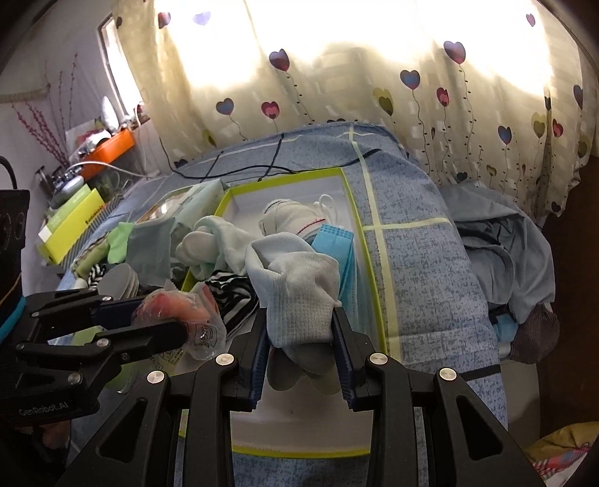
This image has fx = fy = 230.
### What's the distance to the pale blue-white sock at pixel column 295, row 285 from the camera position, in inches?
4.1

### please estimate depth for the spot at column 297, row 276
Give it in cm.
10.6

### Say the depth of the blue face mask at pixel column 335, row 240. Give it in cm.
16.5

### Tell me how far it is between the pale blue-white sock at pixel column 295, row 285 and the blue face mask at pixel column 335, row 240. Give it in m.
0.071

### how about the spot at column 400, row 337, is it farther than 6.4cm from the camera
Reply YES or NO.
YES

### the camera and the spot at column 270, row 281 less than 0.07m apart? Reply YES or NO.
NO

